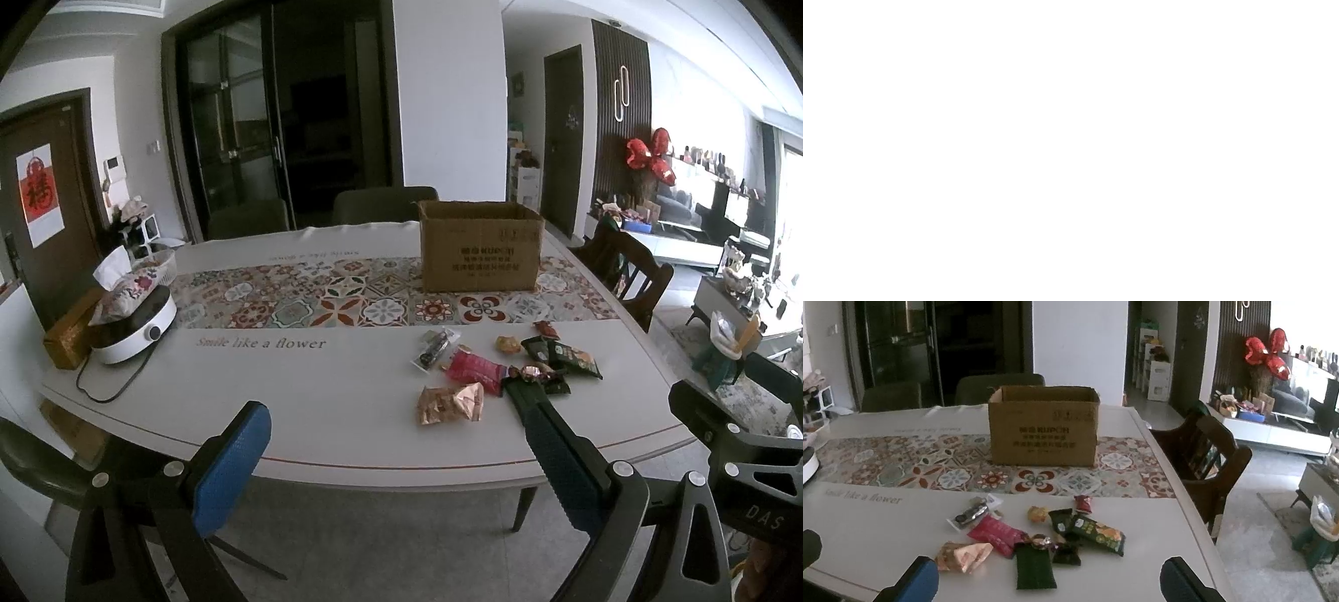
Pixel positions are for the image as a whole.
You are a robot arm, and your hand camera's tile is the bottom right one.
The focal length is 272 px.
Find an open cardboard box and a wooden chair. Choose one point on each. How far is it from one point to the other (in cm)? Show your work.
Open cardboard box: pixel (1044, 426), depth ≈ 55.8 cm
Wooden chair: pixel (1206, 463), depth ≈ 77.1 cm
Gap across the image ≈ 52.1 cm
Depth gap = 77.1 - 55.8 = 21.3 cm
Straight-line distance = sqrt(gap across the image^2 + depth gap^2) = sqrt(52.1^2 + 21.3^2) = 56.3 cm
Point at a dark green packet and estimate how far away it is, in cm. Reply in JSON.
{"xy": [1035, 566], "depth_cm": 36.4}
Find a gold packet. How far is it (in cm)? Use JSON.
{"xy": [963, 555], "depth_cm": 34.9}
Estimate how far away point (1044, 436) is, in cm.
57.0
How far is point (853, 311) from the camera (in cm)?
145.6
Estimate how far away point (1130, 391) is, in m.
3.996
